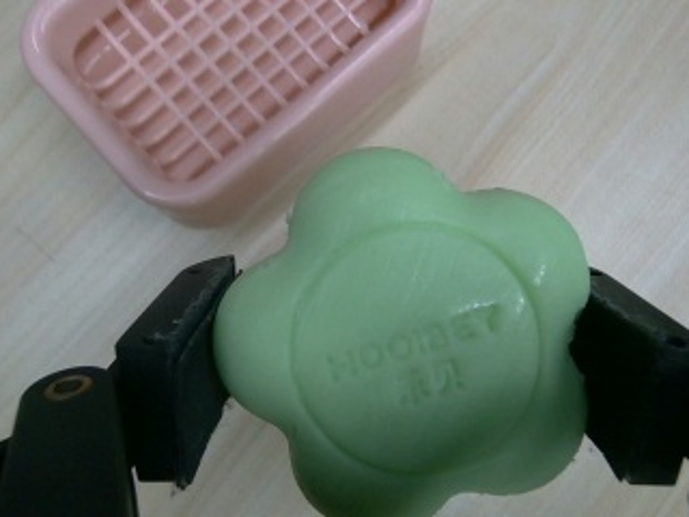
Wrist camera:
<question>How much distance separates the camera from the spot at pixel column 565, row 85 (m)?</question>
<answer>0.183 metres</answer>
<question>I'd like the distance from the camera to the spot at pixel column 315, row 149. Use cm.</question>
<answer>17.6 centimetres</answer>
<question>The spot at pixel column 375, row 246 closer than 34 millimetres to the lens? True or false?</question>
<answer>false</answer>
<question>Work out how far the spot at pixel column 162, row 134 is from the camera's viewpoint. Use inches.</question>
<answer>6.4 inches</answer>
